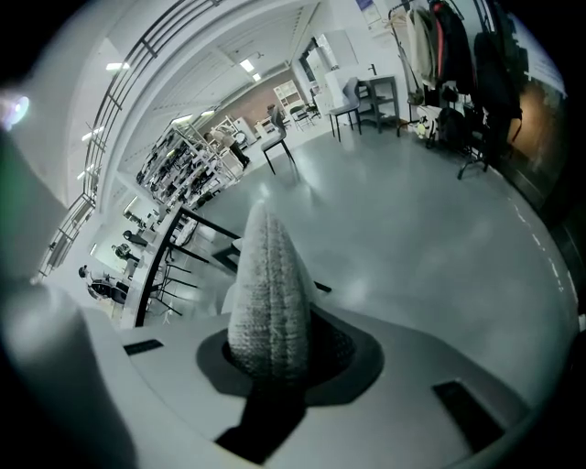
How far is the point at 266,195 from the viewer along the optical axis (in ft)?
6.447

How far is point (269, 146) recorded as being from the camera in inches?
66.65

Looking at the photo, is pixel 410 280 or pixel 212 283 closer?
pixel 410 280

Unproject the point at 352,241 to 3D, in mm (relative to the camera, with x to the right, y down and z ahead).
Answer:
(449, 50, 1001)

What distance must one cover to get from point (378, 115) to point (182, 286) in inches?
154.39

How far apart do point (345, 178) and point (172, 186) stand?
12.045ft

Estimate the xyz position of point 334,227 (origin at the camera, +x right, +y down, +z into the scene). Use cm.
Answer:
(35.5, -6.0, 114.2)

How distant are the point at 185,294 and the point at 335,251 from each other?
1.987m

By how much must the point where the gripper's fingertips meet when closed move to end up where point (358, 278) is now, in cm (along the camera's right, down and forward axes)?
(43.7, 23.0, 72.9)

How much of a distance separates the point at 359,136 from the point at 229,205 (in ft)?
8.217

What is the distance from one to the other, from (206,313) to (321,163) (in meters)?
2.360

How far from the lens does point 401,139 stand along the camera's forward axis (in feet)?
4.481

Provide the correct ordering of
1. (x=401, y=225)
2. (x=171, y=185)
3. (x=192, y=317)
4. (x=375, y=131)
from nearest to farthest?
(x=401, y=225) → (x=192, y=317) → (x=375, y=131) → (x=171, y=185)

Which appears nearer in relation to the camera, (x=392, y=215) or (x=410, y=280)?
(x=410, y=280)

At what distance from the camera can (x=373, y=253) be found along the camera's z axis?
875mm

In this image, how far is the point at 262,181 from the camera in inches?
91.25

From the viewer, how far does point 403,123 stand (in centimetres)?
139.5

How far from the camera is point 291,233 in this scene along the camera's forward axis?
4.382ft

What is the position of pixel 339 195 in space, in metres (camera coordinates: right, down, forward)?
(0.469, -0.395, 1.330)

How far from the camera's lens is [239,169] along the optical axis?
3356 millimetres

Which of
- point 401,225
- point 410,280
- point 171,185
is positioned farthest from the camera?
point 171,185

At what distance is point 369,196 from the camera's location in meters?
1.149

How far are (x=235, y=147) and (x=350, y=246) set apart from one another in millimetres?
3788

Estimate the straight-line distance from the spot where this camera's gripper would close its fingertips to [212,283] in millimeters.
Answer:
1665

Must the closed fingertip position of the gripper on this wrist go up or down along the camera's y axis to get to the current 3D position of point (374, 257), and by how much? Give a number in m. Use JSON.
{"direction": "down", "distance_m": 0.103}

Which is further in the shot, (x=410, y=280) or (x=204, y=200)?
(x=204, y=200)

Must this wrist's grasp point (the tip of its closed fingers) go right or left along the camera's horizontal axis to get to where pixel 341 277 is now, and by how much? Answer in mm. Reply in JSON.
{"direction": "right", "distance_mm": 342}
